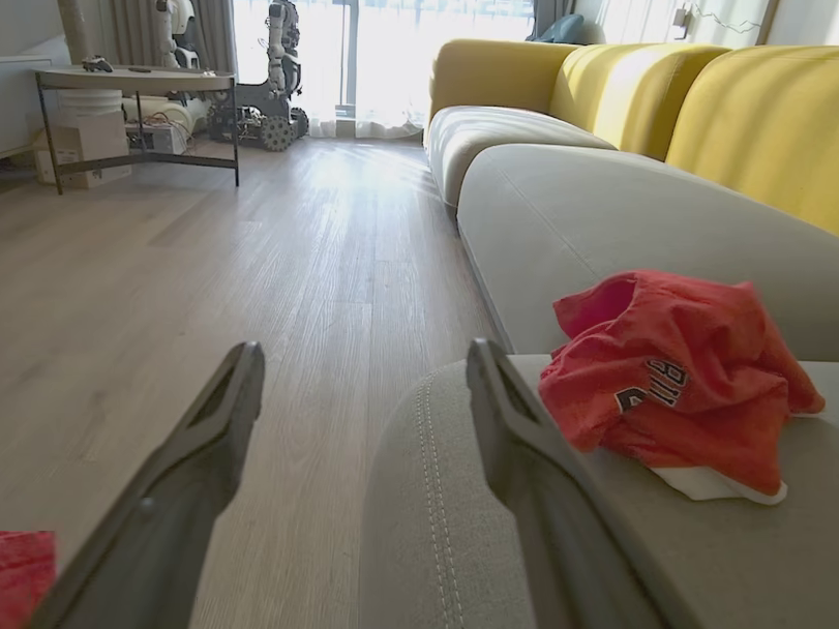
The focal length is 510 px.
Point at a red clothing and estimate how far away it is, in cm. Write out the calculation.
Pixel: (677, 384)
Edge pixels: (662, 467), (706, 281)
Size in pixels = sqrt((706 - 662)^2 + (467 - 281)^2) = 191 px
Physical size: about 10.6 cm
Depth = focal length * physical size / size in pixels = 510 * 10.6 / 191 = 28.3 cm
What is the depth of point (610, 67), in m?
1.98
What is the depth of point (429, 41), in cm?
365.7
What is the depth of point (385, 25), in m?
3.65
